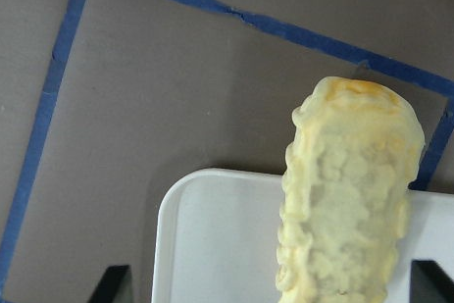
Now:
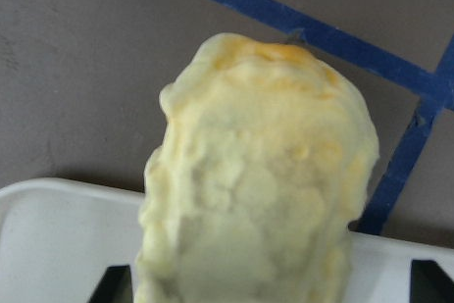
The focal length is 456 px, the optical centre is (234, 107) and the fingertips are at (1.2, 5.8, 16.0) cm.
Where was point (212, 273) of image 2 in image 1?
[330, 217]
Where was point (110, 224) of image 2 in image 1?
[248, 194]
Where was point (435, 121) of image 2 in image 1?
out of view
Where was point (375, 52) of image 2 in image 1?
[416, 71]
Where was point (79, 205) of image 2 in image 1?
[228, 184]
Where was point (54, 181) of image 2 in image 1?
[212, 170]
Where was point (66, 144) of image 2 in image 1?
[217, 145]
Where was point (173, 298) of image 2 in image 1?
[307, 233]
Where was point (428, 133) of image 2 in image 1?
out of view
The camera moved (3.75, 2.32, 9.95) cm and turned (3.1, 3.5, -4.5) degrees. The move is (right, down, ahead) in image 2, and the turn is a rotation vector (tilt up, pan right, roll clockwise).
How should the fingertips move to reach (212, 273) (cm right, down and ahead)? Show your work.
Match in image 1: (330, 217)
Lens distortion: small
With the camera's turn undone = (330, 217) rotated by (-3.1, -3.5, 4.5) degrees = (293, 248)
Parallax in x = 293 − 212 = 81 px
Pixels from centre = 293 − 234 = 59 px
Depth = (focal length × move right − pixels from centre × move ahead) / parallax = (456 × 3.75 − 59 × 9.95) / 81 = (1710 − 587.05) / 81 = 1122.95 / 81 = 13.9 cm
Right of the camera = (x − centre x) × depth / focal length = (212 − 234) × 13.9 / 456 = -0.7 cm
Down from the camera = (y − centre y) × depth / focal length = (273 − 107) × 13.9 / 456 = 5.1 cm
Offset = (right, down, depth) − fingertips = (-0.7, 5.1, 13.9) − (1.2, 5.8, 16.0) = (-1.9, -0.7, -2.1) cm
Would the fingertips close on that exact spot? maybe
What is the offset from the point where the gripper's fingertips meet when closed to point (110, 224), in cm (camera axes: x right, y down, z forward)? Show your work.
Match in image 1: (248, 194)
Lens distortion: small
With the camera's turn undone = (248, 194) rotated by (-3.1, -3.5, 4.5) degrees = (212, 220)
Parallax in x = 212 − 110 = 102 px
Pixels from centre = 212 − 234 = -22 px
Depth = (focal length × move right − pixels from centre × move ahead) / parallax = (456 × 3.75 − (-22) × 9.95) / 102 = (1710 − (-218.9)) / 102 = 1928.9 / 102 = 18.9 cm
Right of the camera = (x − centre x) × depth / focal length = (110 − 234) × 18.9 / 456 = -5.1 cm
Down from the camera = (y − centre y) × depth / focal length = (224 − 107) × 18.9 / 456 = 4.8 cm
Offset = (right, down, depth) − fingertips = (-5.1, 4.8, 18.9) − (1.2, 5.8, 16.0) = (-6.3, -1.0, 2.9) cm
Would the fingertips close on that exact spot? no
